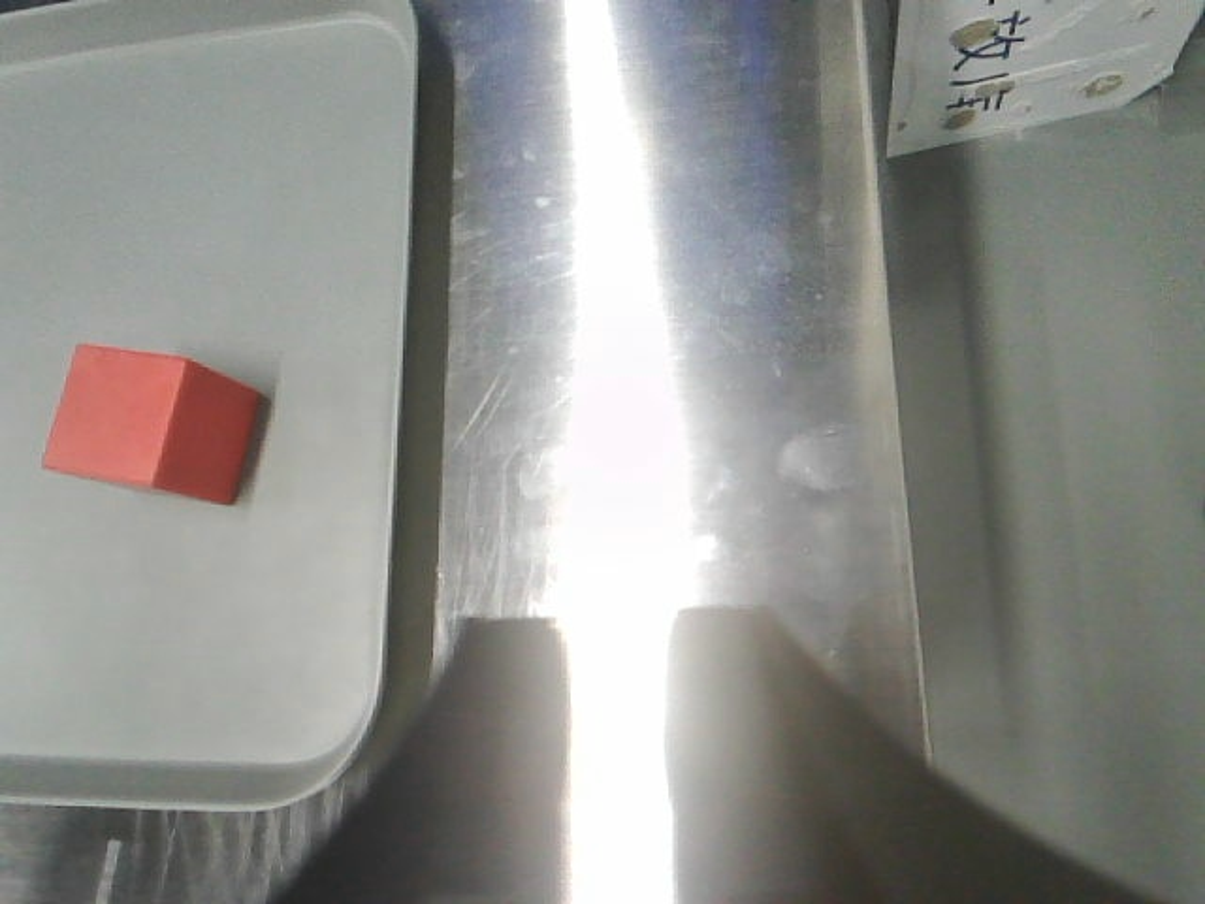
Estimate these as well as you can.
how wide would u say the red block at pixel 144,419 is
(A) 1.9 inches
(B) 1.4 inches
B
